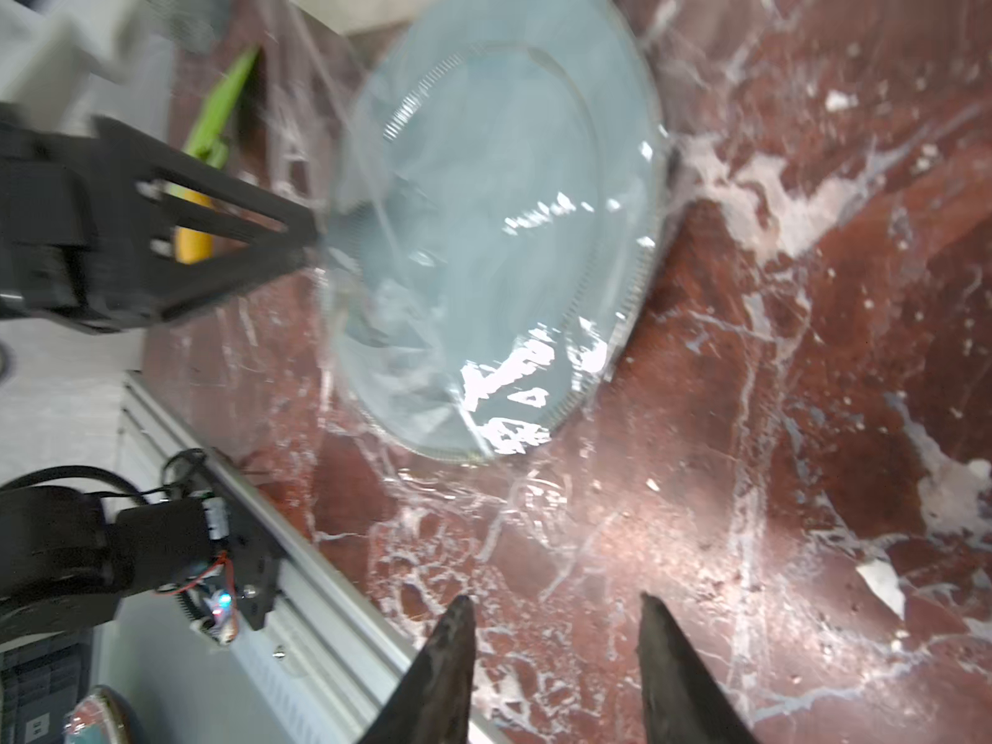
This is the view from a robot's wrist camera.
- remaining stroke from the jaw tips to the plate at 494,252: 0.148 meters
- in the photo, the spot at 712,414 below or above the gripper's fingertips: above
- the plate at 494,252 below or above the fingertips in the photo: above
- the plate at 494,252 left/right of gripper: left
